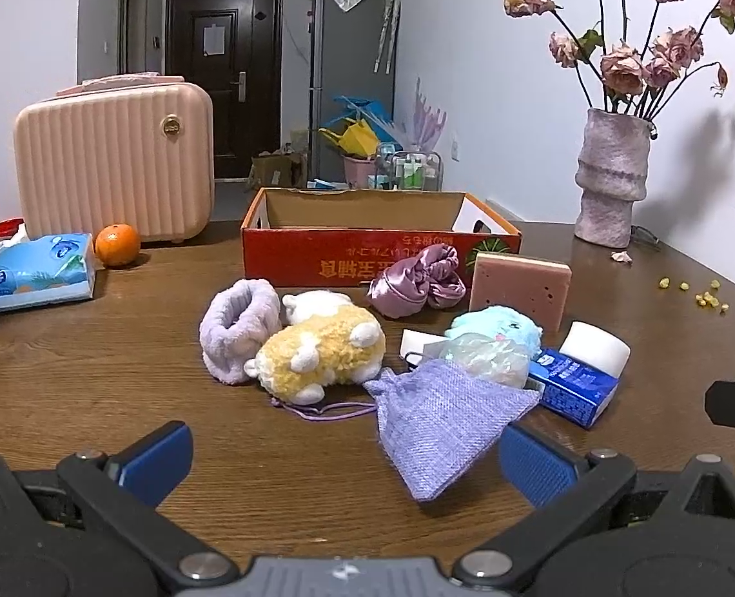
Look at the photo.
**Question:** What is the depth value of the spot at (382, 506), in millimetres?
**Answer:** 273 millimetres

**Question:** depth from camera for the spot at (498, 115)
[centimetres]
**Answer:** 166.2 centimetres

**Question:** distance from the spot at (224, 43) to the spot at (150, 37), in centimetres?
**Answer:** 82.5 centimetres

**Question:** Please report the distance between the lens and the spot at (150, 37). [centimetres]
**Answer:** 362.1 centimetres

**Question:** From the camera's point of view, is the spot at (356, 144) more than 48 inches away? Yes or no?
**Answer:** yes

